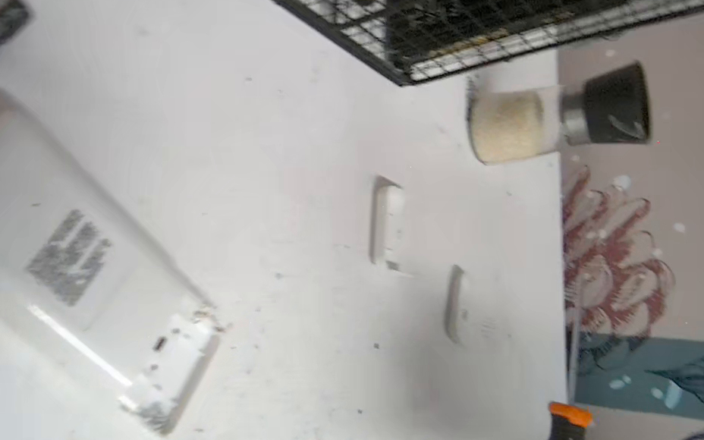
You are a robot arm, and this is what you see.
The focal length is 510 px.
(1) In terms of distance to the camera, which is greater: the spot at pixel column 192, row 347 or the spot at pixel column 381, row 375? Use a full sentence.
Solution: Comparing the spot at pixel column 192, row 347 with the spot at pixel column 381, row 375, the object at greater depth is the spot at pixel column 381, row 375.
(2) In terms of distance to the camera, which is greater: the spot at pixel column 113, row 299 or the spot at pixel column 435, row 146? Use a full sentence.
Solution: Comparing the spot at pixel column 113, row 299 with the spot at pixel column 435, row 146, the object at greater depth is the spot at pixel column 435, row 146.
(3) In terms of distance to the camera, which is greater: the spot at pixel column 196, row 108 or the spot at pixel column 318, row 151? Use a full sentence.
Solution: Comparing the spot at pixel column 196, row 108 with the spot at pixel column 318, row 151, the object at greater depth is the spot at pixel column 318, row 151.
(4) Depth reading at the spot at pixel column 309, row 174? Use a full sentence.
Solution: The spot at pixel column 309, row 174 is at a depth of 0.302 meters.
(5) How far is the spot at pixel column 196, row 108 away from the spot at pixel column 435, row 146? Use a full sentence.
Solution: Measured point to point, the spot at pixel column 196, row 108 and the spot at pixel column 435, row 146 are 0.252 meters apart.
